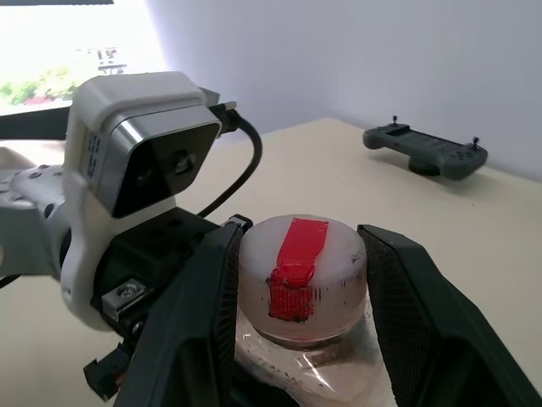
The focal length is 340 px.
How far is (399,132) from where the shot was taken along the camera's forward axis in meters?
0.621

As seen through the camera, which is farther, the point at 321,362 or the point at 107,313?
the point at 107,313

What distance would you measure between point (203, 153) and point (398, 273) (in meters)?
0.097

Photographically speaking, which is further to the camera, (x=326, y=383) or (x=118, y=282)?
(x=118, y=282)

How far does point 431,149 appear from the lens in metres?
0.545

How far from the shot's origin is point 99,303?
0.444 feet

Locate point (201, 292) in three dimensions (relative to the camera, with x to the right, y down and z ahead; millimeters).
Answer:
(-13, 17, 65)

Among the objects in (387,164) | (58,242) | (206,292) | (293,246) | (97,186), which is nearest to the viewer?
(206,292)

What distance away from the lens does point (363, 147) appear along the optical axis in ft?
2.302

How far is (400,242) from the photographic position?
3.16 inches

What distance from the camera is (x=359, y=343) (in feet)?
0.320

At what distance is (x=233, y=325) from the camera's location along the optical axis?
7.3 cm

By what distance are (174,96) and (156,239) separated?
0.208 ft

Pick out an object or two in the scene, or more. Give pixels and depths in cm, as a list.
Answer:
- whitish cap [301, 284]: 8.1 cm

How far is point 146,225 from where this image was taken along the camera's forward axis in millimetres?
157

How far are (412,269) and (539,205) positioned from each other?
54.9cm

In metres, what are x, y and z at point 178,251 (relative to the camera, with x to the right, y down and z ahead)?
(-0.038, 0.021, 0.145)

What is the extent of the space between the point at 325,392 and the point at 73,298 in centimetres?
11.1
